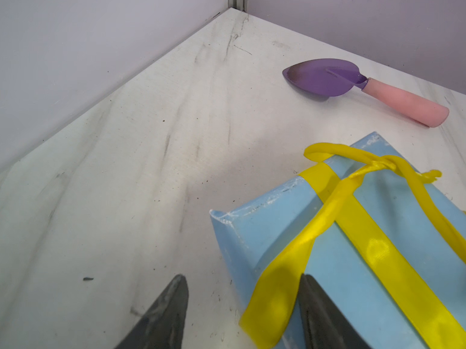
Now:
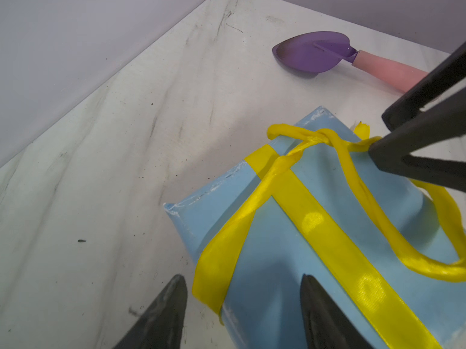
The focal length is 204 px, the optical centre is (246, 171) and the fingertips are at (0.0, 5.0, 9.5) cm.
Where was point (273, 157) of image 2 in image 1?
[334, 177]
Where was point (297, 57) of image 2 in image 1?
[311, 81]
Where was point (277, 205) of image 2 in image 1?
[339, 230]
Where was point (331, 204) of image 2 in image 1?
[395, 235]
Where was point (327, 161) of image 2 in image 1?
[386, 189]
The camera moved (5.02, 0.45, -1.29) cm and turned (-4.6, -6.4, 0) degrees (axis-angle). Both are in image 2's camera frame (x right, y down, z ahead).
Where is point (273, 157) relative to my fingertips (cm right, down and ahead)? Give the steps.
Match in image 1: (334, 177)
Lens distortion: small
Without the rotation = (334, 177) rotated by (4.6, 6.4, 0) degrees = (363, 160)
Parallax in x = 363 - 273 = 90 px
Pixels from centre = 363 - 246 = 117 px
Depth = (focal length * move right - pixels from centre * move ahead) / parallax = (204 * 5.02 - 117 * (-1.29)) / 90 = (1024.08 - (-150.93)) / 90 = 1175.01 / 90 = 13.1 cm
Right of the camera = (x - centre x) * depth / focal length = (273 - 246) * 13.1 / 204 = 1.7 cm
Down from the camera = (y - centre y) * depth / focal length = (157 - 171) * 13.1 / 204 = -0.9 cm
Offset = (right, down, depth) - fingertips = (1.7, -0.9, 13.1) - (0.0, 5.0, 9.5) = (1.7, -5.9, 3.6) cm
Between the fingers? no
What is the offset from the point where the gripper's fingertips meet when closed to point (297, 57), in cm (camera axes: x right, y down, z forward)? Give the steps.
Match in image 1: (311, 81)
Lens distortion: small
Without the rotation = (311, 81) rotated by (4.6, 6.4, 0) degrees = (340, 56)
Parallax in x = 340 - 297 = 43 px
Pixels from centre = 340 - 246 = 94 px
Depth = (focal length * move right - pixels from centre * move ahead) / parallax = (204 * 5.02 - 94 * (-1.29)) / 43 = (1024.08 - (-121.26)) / 43 = 1145.34 / 43 = 26.6 cm
Right of the camera ~ 6.7 cm
Down from the camera ~ -14.0 cm
Offset = (right, down, depth) - fingertips = (6.7, -14.0, 26.6) - (0.0, 5.0, 9.5) = (6.7, -19.0, 17.1) cm
Between the fingers? no
